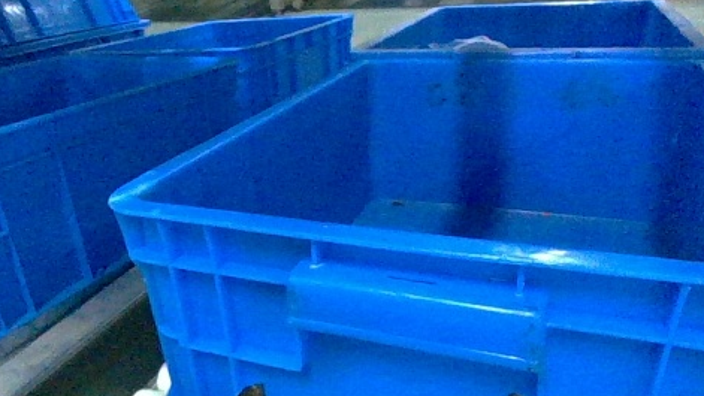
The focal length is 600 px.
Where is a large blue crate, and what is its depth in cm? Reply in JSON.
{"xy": [610, 21], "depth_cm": 93.8}
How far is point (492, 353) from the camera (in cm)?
23.8
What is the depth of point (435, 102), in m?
0.64
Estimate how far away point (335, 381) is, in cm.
30.4
